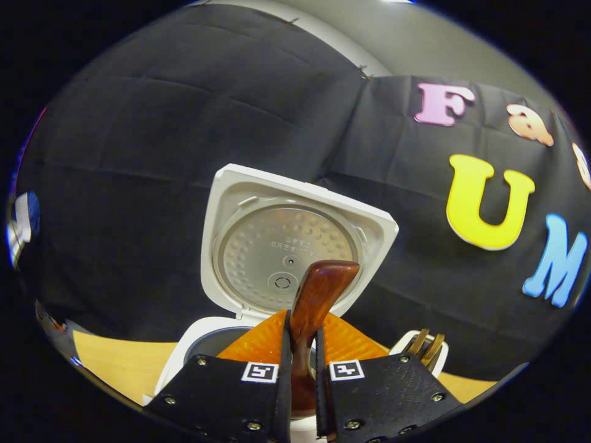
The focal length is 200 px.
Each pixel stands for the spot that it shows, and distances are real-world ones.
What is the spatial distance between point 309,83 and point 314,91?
57mm

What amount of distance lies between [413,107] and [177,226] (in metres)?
1.231

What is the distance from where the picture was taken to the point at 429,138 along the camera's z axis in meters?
0.606

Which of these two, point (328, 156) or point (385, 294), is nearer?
point (385, 294)

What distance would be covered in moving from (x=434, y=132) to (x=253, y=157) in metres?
0.794

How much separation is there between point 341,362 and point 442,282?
2.142 ft

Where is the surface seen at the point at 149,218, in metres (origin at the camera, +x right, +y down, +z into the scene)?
(-0.598, -0.019, 0.647)

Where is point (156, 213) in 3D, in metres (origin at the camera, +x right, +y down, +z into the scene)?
(-0.570, -0.041, 0.662)

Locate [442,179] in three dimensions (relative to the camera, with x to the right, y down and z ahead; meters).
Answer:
(0.531, -0.174, 0.554)

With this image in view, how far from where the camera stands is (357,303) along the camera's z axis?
0.698 meters

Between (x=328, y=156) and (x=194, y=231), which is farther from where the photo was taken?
(x=328, y=156)

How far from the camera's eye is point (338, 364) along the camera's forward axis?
0.204 ft

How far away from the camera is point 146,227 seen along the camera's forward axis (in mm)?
645

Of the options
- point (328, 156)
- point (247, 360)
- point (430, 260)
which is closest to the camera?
point (247, 360)

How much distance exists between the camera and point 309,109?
2.774 feet

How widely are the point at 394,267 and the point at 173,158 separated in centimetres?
97.4

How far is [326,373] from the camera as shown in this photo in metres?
0.060

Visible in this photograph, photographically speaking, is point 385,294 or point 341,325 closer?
point 341,325

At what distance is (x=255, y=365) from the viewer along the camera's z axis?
61mm

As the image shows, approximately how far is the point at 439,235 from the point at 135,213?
1140 millimetres

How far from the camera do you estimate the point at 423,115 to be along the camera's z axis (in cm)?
59.5

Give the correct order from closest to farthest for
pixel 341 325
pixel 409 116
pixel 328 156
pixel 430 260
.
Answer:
1. pixel 341 325
2. pixel 430 260
3. pixel 409 116
4. pixel 328 156

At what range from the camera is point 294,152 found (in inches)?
35.32
